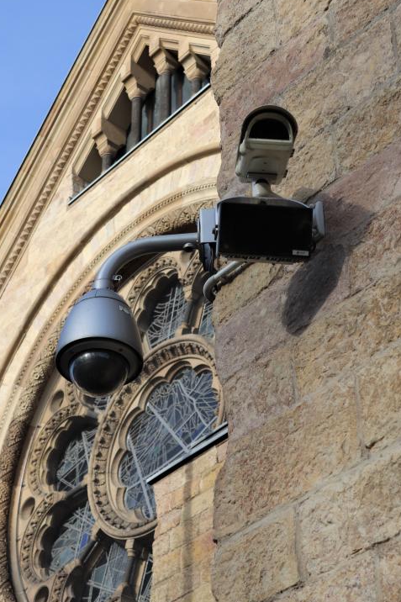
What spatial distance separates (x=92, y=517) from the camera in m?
10.2

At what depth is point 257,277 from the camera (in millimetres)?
3830

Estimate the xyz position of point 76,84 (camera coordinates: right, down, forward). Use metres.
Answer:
(-1.35, -2.35, 14.00)

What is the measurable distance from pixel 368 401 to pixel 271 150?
0.87 m

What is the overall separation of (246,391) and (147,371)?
23.0ft

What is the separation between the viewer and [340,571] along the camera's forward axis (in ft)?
9.57

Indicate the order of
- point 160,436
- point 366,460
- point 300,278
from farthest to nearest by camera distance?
point 160,436
point 300,278
point 366,460

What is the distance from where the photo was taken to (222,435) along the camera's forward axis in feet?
22.6

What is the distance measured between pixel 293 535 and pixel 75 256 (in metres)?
9.20

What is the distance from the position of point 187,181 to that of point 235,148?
662 cm

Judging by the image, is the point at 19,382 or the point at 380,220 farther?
the point at 19,382

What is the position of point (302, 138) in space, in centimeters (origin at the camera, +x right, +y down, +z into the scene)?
(31, -49, 388)

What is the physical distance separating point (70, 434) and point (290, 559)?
8.19m

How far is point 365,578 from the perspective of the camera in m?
2.84

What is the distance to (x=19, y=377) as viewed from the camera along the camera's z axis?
11886 mm

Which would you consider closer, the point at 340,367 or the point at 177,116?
the point at 340,367

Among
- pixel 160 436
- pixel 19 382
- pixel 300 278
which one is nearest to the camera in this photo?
pixel 300 278

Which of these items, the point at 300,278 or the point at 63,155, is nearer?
the point at 300,278

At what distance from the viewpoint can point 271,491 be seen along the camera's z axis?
3.26 meters

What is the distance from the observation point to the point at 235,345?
3.72 meters

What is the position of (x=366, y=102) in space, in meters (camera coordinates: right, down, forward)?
(0.48, -0.57, 3.69)

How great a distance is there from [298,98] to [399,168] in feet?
2.16

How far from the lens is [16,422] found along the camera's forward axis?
11486 mm
